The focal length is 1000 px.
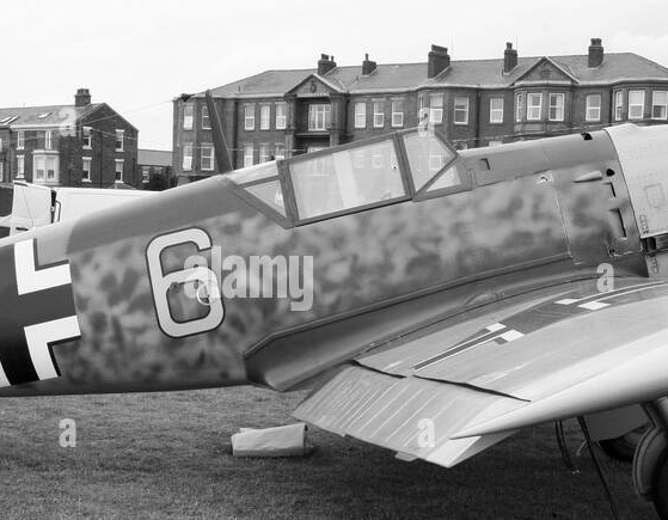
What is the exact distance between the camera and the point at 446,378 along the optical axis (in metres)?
4.84

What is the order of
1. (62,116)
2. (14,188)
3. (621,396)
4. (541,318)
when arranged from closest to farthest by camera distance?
1. (621,396)
2. (541,318)
3. (14,188)
4. (62,116)

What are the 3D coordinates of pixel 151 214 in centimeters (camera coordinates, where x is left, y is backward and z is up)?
(121, -653, 30)

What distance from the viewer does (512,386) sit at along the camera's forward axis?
4.25 meters

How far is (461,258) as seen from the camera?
6.33 meters

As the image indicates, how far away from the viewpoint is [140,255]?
640cm

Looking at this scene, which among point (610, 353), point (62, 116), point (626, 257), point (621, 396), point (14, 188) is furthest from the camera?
point (62, 116)

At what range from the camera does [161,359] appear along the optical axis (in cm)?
637

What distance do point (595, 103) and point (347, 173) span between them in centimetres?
5577

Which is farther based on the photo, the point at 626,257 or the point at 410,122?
the point at 410,122

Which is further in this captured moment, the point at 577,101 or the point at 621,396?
the point at 577,101

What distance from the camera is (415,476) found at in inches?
273

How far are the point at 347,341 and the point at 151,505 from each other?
159 centimetres

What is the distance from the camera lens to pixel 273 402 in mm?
9959

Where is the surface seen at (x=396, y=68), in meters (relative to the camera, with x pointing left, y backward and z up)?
(-3.94, -66.90, 12.42)

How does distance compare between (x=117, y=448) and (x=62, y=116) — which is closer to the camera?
(x=117, y=448)

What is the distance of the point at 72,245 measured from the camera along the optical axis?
6.54m

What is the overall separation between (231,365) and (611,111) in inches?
2188

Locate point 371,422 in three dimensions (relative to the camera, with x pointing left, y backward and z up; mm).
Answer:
(-172, -4699, -770)

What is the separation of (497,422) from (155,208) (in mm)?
3711

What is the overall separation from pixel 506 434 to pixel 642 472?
265 cm

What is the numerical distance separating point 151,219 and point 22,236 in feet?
3.59

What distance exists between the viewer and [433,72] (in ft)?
207
